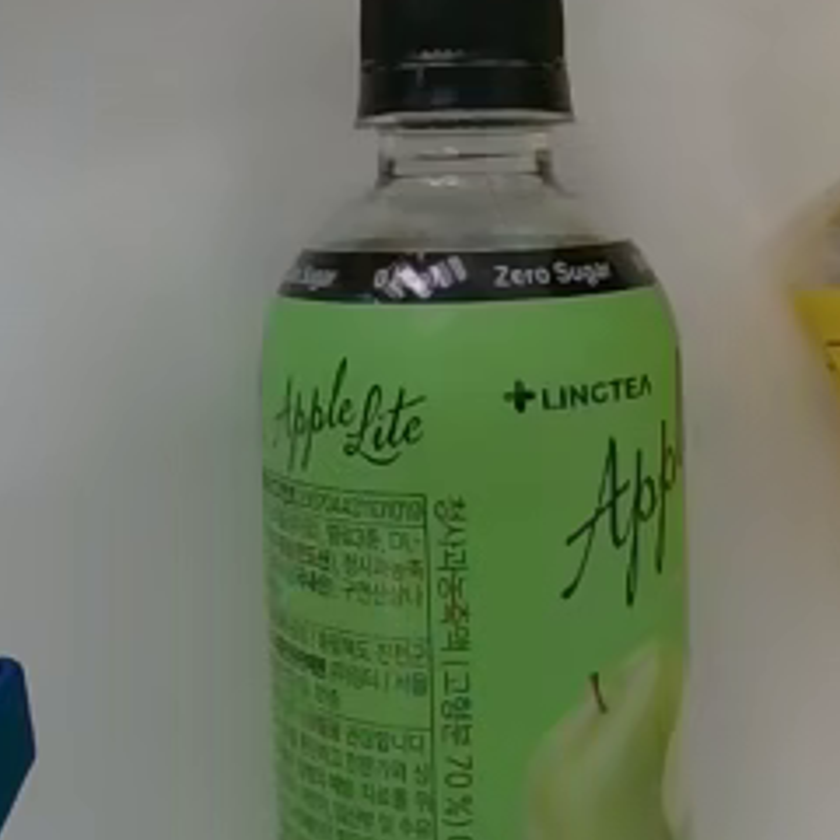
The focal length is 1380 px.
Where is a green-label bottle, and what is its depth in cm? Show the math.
Position in the image: (491, 740)
Endpoints: (273, 689), (683, 680)
Size in pixels = √((683 − 273)² + (689 − 680)²) = 410 px
Actual size ≈ 5.9 cm
Depth = focal length × actual size ÷ size in pixels = 1380 × 5.9 ÷ 410 = 19.9 cm
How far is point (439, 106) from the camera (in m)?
0.192
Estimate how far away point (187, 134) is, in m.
0.225
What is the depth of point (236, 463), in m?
0.231
